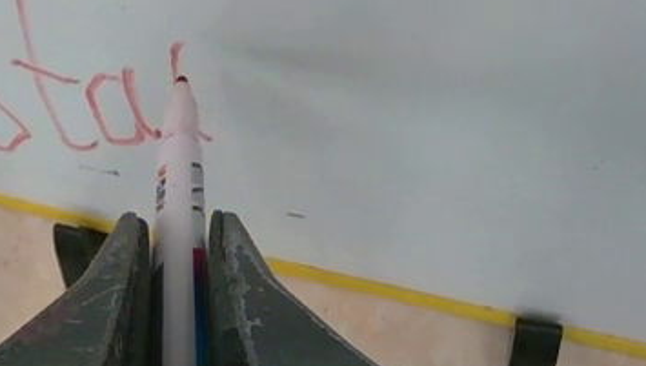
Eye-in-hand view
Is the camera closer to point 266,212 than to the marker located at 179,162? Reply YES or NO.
NO.
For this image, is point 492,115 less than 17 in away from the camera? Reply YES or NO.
YES.
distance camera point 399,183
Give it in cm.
Roughly 23.2 cm.
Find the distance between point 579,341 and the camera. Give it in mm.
Roughly 258 mm.
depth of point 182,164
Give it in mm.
Roughly 159 mm.
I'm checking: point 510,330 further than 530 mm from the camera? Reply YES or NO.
NO.
